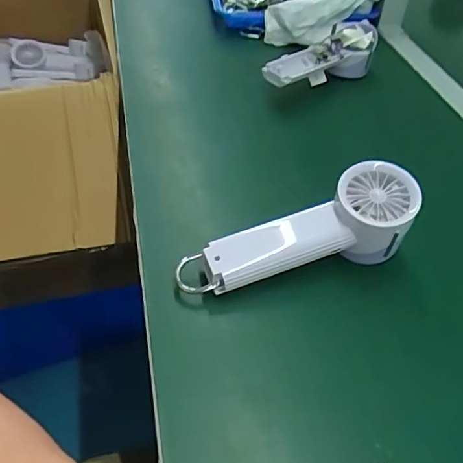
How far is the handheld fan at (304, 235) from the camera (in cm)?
38.7
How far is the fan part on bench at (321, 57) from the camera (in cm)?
60.3
